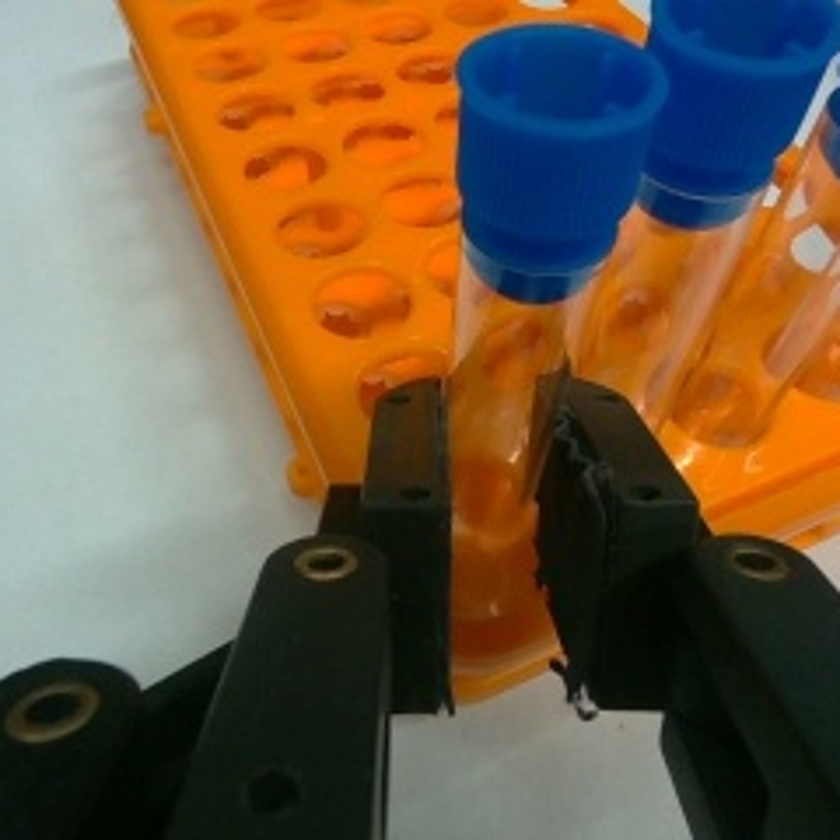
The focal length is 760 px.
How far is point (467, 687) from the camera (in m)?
0.138
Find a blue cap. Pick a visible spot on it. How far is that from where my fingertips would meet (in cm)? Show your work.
Where the fingertips would meet: pixel (488, 471), depth ≈ 11.4 cm
Blue cap: pixel (561, 82), depth ≈ 6.1 cm
Ahead = object depth − fingertip depth = 6.1 − 11.4 = -5.3 cm
Right of the fingertips ≈ 0.1 cm
Down from the fingertips ≈ -3.5 cm
Distance = √(ahead² + right² + down²) = √((-5.3)² + 0.1² + (-3.5)²) = 6.4 cm
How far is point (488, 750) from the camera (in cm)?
14.0
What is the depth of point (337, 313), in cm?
14.2
